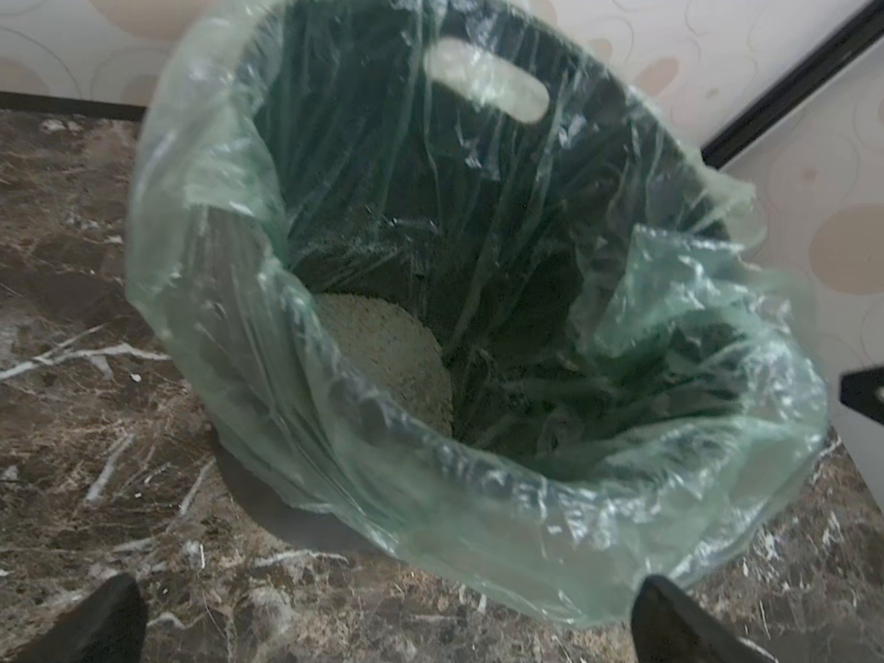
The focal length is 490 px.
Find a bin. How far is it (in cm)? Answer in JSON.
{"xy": [526, 151], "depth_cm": 25.3}
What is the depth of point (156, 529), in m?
0.300
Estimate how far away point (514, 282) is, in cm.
30.0
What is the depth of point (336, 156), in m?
0.253
